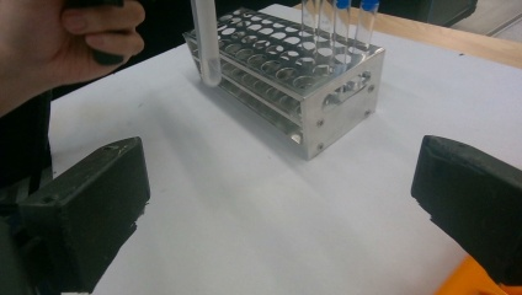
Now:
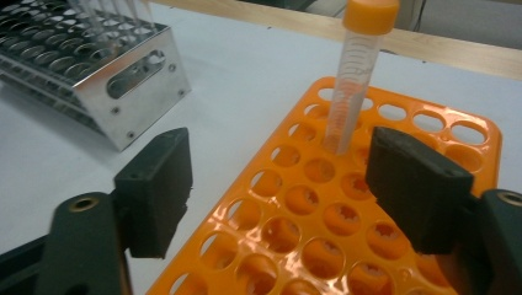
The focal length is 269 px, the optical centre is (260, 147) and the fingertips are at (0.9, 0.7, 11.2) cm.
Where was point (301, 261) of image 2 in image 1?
out of view
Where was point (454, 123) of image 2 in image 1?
out of view
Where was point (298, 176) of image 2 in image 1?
out of view
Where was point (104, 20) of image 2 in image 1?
[313, 35]
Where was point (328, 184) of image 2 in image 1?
out of view
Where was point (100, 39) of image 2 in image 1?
[316, 55]
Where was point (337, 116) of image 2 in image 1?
out of view
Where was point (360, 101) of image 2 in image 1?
out of view
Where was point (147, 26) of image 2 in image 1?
[362, 46]
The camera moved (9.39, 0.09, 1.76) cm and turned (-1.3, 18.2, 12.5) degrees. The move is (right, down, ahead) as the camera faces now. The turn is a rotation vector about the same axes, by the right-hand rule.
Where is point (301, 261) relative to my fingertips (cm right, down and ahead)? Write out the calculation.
In image 1: out of view, so can't triangulate
Depth by eye ≈ 12.3 cm
Right of the camera = (x − centre x) × depth ÷ focal length = (301 − 260) × 12.3 ÷ 269 = 1.9 cm
Down from the camera = (y − centre y) × depth ÷ focal length = (261 − 147) × 12.3 ÷ 269 = 5.2 cm
Offset = (right, down, depth) − fingertips = (1.9, 5.2, 12.3) − (0.9, 0.7, 11.2) = (1.0, 4.5, 1.1) cm
Would closing now pinch that exact spot? no
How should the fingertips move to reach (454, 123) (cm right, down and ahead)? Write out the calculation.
In image 1: out of view, so can't triangulate
Depth by eye ≈ 16.8 cm
Right of the camera ≈ 12.3 cm
Down from the camera ≈ -1.5 cm
Offset = (right, down, depth) − fingertips = (12.3, -1.5, 16.8) − (0.9, 0.7, 11.2) = (11.4, -2.2, 5.6) cm
Would closing now pinch that exact spot? no
